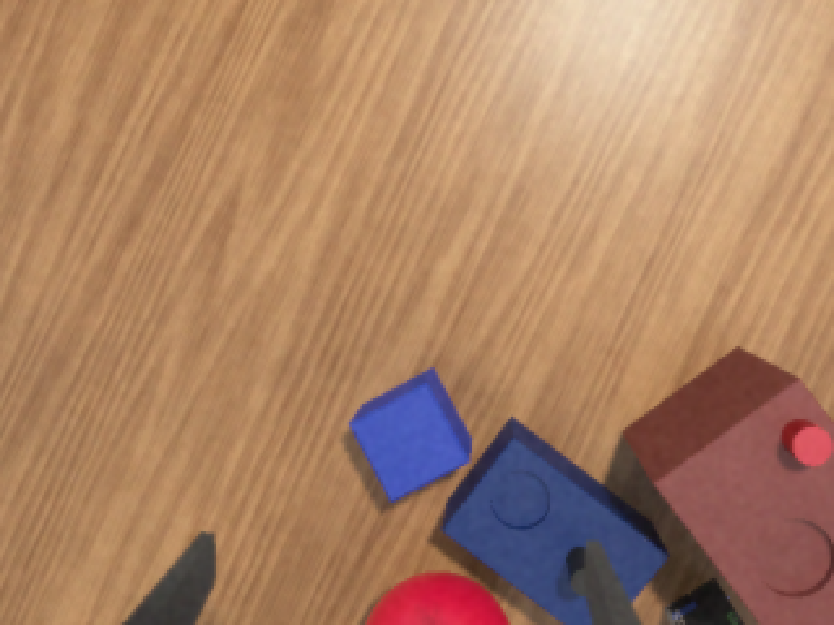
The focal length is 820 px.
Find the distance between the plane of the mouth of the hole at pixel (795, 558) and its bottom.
0.4 cm.

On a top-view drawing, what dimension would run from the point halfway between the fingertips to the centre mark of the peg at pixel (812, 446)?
11.8 cm.

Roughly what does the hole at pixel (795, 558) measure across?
2.6 cm.

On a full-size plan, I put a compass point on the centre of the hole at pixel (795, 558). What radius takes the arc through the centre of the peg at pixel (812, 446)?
4.0 cm.

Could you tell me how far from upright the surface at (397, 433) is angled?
90°.

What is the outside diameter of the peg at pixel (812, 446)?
1.2 cm.

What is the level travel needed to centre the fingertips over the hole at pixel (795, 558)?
12.8 cm.

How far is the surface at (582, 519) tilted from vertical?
90°.

